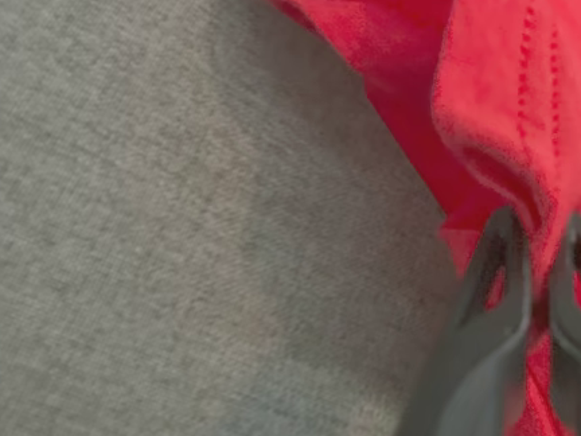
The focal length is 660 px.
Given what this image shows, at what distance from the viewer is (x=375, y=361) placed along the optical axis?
131mm

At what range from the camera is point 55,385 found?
0.371 ft

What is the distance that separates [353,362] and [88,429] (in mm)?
44

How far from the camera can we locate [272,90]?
5.40 inches

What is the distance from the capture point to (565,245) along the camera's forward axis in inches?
3.47

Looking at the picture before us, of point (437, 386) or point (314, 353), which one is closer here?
point (437, 386)

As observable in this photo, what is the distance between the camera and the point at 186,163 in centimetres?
12.7

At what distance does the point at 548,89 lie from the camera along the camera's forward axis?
9.3 cm

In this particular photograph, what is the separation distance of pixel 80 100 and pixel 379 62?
0.053 meters

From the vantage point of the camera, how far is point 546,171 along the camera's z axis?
89 mm

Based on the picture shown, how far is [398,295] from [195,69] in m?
0.058

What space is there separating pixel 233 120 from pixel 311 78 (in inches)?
0.78

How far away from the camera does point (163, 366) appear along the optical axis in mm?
118

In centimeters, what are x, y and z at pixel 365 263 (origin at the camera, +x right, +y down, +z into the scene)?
(1.5, 0.9, 13.5)

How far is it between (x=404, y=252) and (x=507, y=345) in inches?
2.64

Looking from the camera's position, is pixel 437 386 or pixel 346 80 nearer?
pixel 437 386

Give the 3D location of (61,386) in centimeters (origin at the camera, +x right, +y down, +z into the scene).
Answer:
(-3.2, 2.5, 11.3)

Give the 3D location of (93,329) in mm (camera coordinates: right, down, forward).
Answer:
(-28, 17, 116)

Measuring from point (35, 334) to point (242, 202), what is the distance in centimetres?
3.7

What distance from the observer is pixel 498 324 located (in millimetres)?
76
